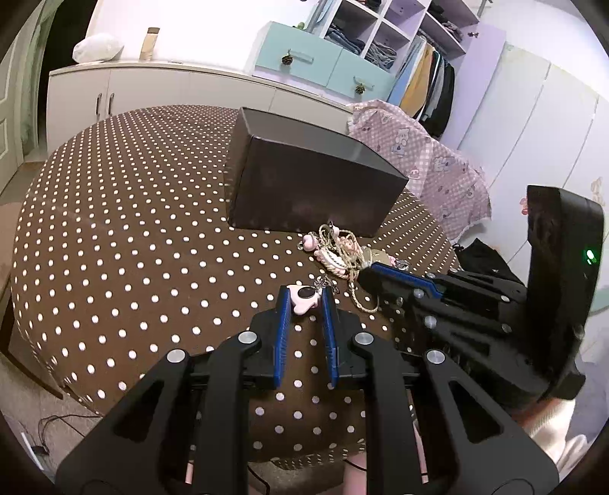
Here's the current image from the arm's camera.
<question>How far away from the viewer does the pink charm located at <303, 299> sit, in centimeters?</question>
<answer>12.3 centimeters</answer>
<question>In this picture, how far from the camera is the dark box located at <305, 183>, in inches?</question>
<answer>6.1 inches</answer>
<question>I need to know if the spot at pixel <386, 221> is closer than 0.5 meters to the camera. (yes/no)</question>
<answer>Yes</answer>
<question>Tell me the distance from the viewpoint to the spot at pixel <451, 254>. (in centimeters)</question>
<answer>27.8 centimeters</answer>
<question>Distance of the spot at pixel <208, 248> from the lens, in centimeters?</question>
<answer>13.6 centimeters</answer>
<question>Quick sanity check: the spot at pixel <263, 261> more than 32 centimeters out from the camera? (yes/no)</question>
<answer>No</answer>
